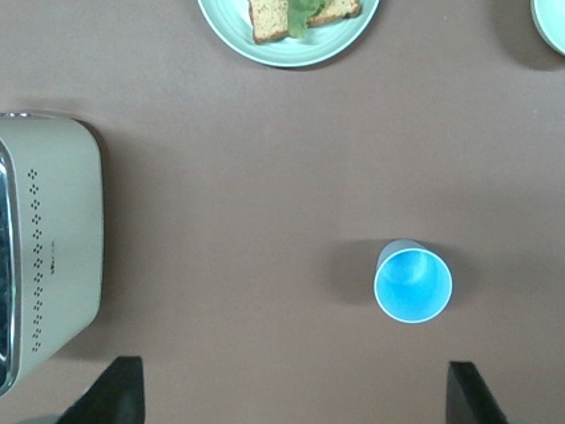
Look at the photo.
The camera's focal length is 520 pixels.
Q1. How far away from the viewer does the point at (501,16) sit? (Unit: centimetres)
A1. 52.5 cm

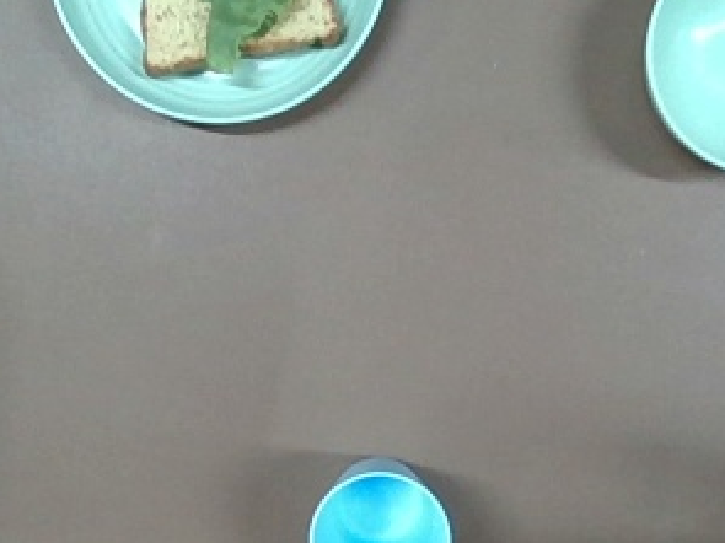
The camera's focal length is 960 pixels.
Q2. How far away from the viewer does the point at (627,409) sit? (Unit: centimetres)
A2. 58.6 cm

